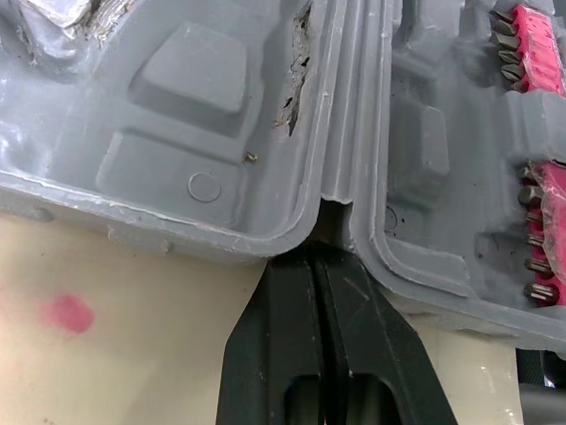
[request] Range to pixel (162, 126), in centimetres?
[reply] 10.1 cm.
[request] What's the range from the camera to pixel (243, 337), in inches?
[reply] 2.5 in.
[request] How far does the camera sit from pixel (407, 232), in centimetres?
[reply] 11.3 cm.
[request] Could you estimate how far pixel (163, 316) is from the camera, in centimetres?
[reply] 9.3 cm.
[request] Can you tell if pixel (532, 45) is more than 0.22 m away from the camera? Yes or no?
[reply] No.
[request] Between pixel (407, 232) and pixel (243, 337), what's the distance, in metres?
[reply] 0.067 m.
